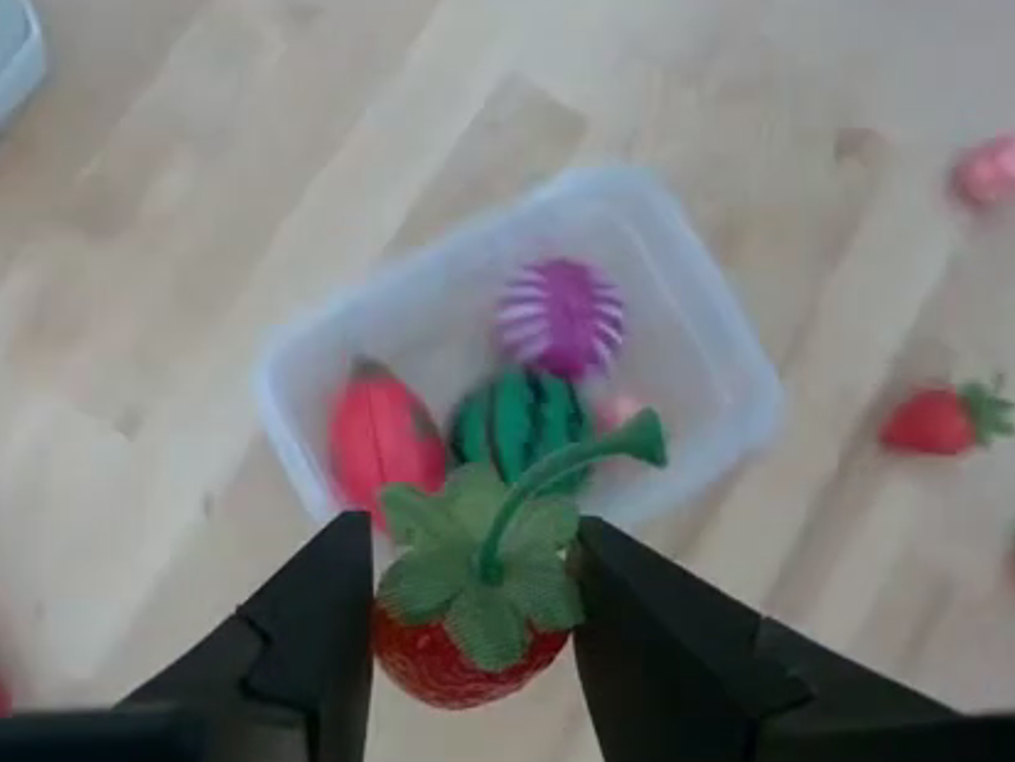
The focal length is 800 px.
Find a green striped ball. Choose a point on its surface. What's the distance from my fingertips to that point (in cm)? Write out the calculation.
Where the fingertips would meet: pixel (485, 560), depth ~ 11.0 cm
Green striped ball: pixel (522, 416), depth ~ 30.8 cm
Forward = object depth - fingertip depth = 30.8 - 11.0 = 19.8 cm
Right of the fingertips ~ 3.2 cm
Down from the fingertips ~ -2.1 cm
Straight-line distance = sqrt(forward**2 + right**2 + down**2) = sqrt(19.8**2 + 3.2**2 + (-2.1)**2) = 20.2 cm
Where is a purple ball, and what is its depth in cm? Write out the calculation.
Location: (561, 303)
Edges: (501, 296), (622, 336)
Span in the image = sqrt((622 - 501)**2 + (336 - 296)**2) = 127 px
Actual span ~ 5.4 cm
Distance from the camera = focal length * actual span / span in the image = 800 * 5.4 / 127 = 34.0 cm
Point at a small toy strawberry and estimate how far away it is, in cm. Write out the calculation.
Location: (480, 610)
Edges: (500, 478), (552, 658)
Span in the image = sqrt((552 - 500)**2 + (658 - 478)**2) = 187 px
Actual span ~ 2.4 cm
Distance from the camera = focal length * actual span / span in the image = 800 * 2.4 / 187 = 10.3 cm
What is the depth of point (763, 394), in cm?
28.9
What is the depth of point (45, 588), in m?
0.348
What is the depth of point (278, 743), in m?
0.053
